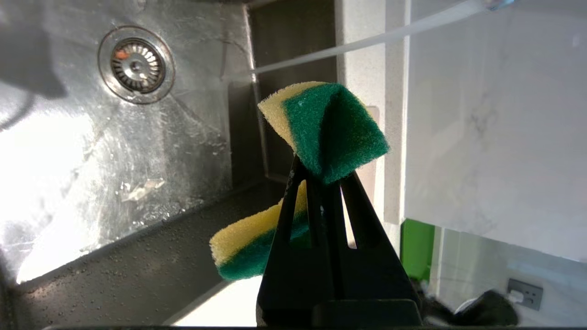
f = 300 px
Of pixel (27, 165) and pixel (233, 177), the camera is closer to pixel (27, 165).
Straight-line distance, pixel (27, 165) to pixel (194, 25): 13.3 inches.
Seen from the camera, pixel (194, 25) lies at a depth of 21.1 inches.
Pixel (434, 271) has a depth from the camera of 44.4 inches.
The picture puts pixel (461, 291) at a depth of 42.9 inches.
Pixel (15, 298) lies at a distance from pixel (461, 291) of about 48.2 inches.
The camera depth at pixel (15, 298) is 14.9 inches.
